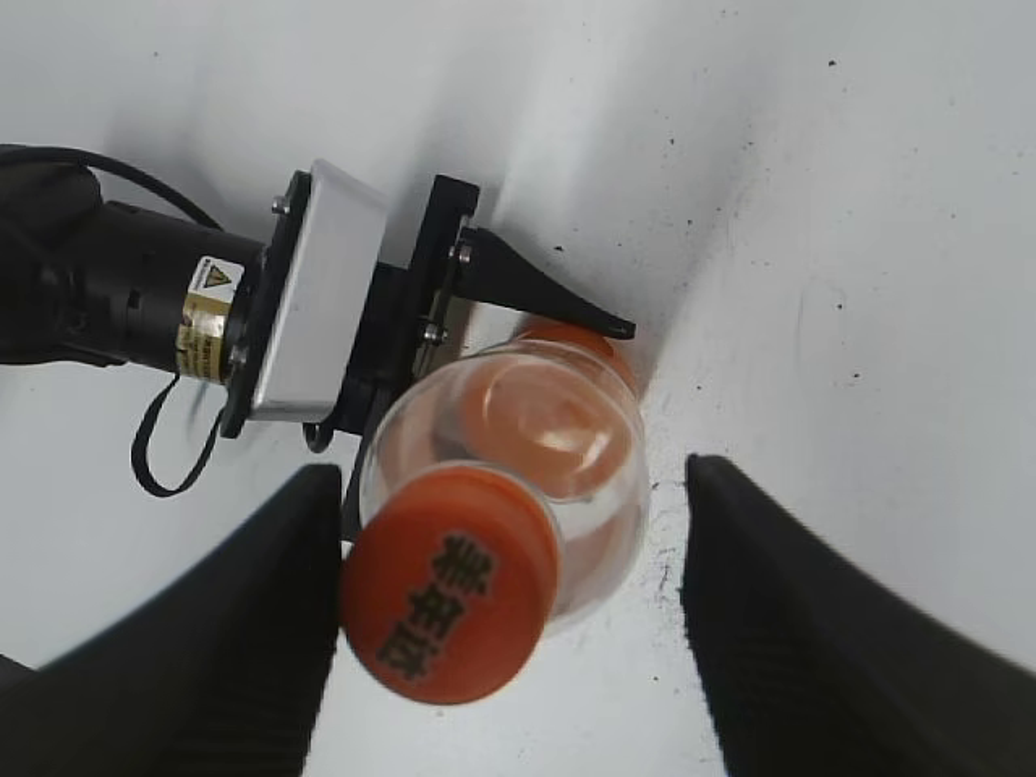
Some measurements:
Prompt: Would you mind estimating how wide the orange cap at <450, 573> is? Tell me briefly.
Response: Close to 0.028 m.

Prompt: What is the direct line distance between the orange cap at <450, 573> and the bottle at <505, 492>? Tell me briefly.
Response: Roughly 0.015 m.

